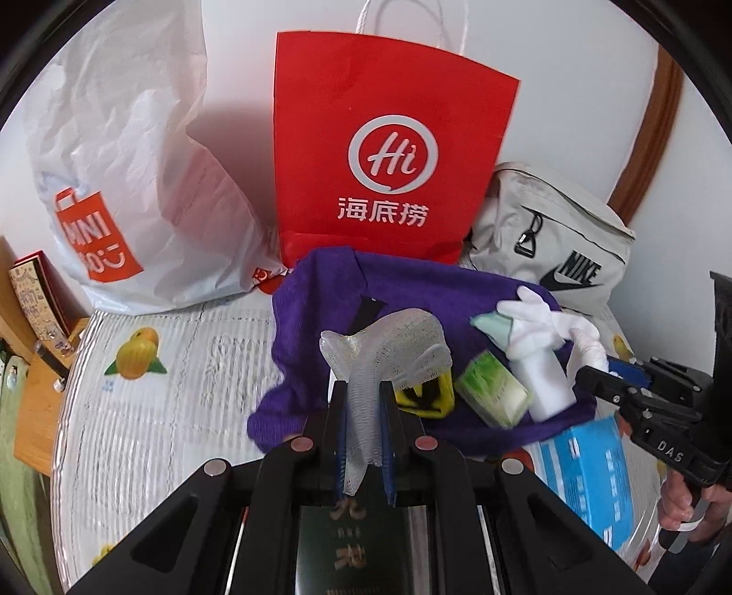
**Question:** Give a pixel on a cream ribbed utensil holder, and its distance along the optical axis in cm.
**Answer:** I don't see any cream ribbed utensil holder in this image.

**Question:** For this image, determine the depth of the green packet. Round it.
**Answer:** 24 cm

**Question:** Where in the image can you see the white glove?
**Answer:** (535, 320)

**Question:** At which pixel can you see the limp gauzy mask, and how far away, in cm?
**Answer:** (389, 341), 12 cm

